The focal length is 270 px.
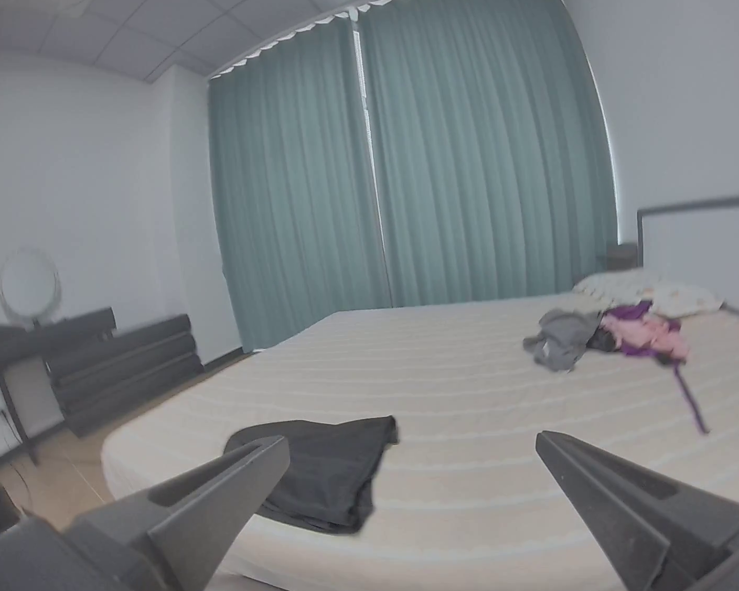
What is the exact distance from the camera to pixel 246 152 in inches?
87.77

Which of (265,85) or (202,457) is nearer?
(202,457)

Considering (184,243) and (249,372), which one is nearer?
(249,372)

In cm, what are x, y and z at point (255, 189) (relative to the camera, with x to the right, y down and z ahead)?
(-102.1, -93.1, 226.3)

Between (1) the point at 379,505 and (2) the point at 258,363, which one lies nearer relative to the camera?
(1) the point at 379,505

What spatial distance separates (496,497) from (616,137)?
2088mm

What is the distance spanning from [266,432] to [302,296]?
1.863m

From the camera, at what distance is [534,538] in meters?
0.207

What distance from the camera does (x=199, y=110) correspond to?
2185mm

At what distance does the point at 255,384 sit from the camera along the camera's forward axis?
0.812m

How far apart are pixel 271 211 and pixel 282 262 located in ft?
1.487

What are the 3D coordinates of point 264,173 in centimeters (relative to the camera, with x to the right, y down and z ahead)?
(-92.9, -104.5, 220.8)

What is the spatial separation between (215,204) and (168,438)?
8.119ft

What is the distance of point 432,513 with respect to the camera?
0.291m

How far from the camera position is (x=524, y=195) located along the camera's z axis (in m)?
1.570

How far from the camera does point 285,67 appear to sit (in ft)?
6.397

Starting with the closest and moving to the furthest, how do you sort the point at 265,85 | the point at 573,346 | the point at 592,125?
1. the point at 573,346
2. the point at 592,125
3. the point at 265,85

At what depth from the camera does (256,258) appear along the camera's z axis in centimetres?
239.1

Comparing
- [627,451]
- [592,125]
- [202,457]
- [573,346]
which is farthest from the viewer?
[592,125]

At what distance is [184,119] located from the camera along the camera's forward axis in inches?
80.60

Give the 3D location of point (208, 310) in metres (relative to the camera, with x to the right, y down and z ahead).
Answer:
(-1.472, 0.128, 2.324)

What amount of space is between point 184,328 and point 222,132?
72.54 inches

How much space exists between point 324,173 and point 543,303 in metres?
1.776
